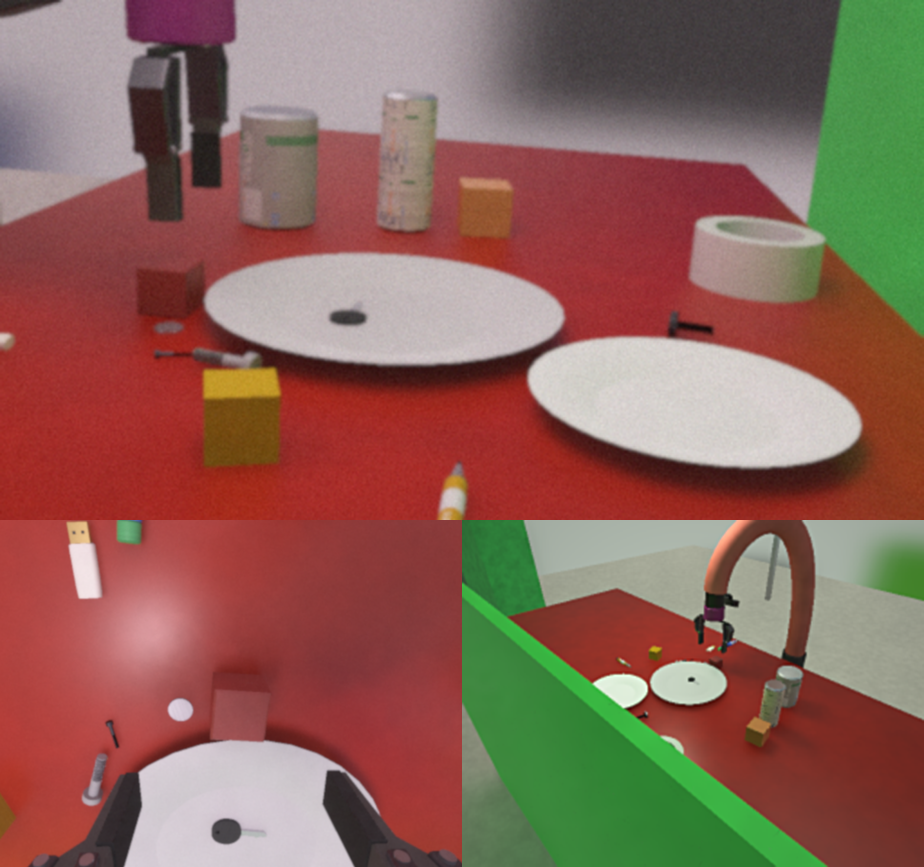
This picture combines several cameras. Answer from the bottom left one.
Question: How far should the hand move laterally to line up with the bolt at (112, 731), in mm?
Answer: left: 85mm

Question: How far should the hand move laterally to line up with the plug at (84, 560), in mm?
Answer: left: 87mm

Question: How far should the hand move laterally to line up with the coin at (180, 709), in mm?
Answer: left: 33mm

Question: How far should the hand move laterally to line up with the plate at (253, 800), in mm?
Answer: right: 26mm

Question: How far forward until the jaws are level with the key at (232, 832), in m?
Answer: 0.077m

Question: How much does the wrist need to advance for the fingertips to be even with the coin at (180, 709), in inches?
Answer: 3.1in

